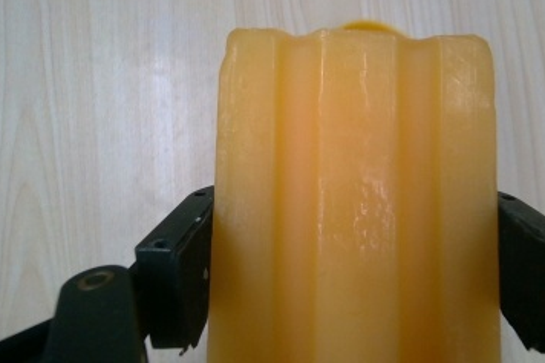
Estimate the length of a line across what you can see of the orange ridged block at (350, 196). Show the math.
True size ≈ 6.6 cm
Edges: (216, 196), (495, 196)
Size in pixels = 495 − 216 = 279 px
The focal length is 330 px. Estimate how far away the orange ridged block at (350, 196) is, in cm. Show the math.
Depth = focal length × true size ÷ size in pixels = 330 × 6.6 ÷ 279 = 7.8 cm
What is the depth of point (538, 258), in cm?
6.7
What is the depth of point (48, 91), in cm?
18.3
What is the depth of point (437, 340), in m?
0.076
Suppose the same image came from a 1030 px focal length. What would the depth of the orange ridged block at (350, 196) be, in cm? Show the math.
Depth = focal length × true size ÷ size in pixels = 1030 × 6.6 ÷ 279 = 24.4 cm
